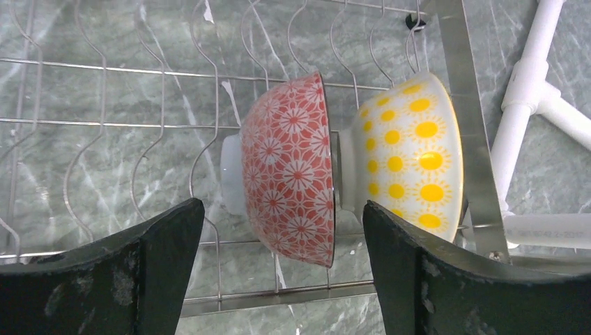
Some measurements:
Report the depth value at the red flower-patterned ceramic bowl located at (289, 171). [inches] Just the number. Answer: 5.3
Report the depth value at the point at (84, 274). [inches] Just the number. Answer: 2.6
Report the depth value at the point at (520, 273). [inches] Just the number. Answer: 2.5
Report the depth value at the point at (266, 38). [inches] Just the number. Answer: 11.7
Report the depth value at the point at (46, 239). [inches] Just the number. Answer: 8.7
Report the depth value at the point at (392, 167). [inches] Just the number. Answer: 6.2
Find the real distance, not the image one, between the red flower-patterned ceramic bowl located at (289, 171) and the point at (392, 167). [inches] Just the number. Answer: 2.3
